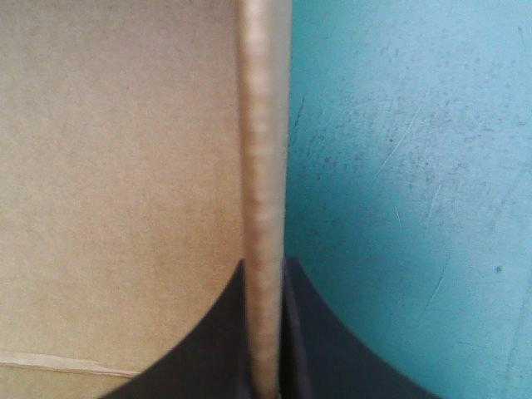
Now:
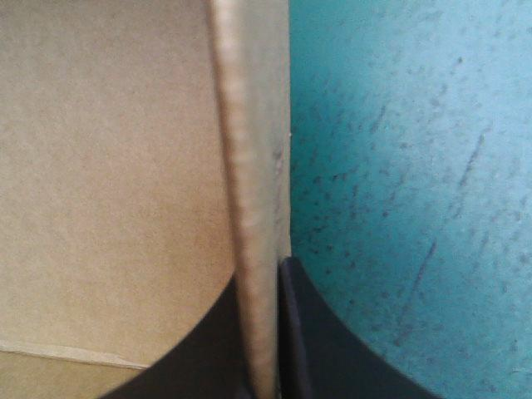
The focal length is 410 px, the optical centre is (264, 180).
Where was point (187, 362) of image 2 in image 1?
on the gripper
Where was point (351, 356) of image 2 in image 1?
on the gripper
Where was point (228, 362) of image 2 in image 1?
on the gripper
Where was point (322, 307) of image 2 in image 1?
on the gripper
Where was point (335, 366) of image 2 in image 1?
on the gripper
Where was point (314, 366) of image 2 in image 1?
on the gripper
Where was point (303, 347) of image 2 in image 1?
on the gripper
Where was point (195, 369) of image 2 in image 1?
on the gripper
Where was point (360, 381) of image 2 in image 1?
on the gripper
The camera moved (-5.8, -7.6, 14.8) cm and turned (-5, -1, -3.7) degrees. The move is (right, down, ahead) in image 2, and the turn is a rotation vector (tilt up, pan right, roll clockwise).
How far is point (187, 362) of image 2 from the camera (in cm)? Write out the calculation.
In image 1: it moves with the camera, so can't triangulate
Depth by eye ≈ 6.9 cm
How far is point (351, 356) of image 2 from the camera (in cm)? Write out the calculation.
In image 1: it moves with the camera, so can't triangulate
Depth by eye ≈ 7.2 cm
